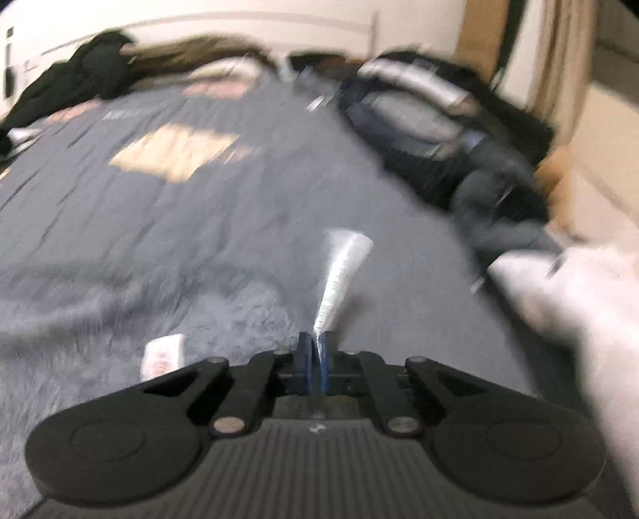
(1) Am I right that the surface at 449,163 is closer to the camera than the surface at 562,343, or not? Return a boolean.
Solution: false
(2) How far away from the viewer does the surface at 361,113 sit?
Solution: 537 mm
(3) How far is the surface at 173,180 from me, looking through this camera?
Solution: 357 mm
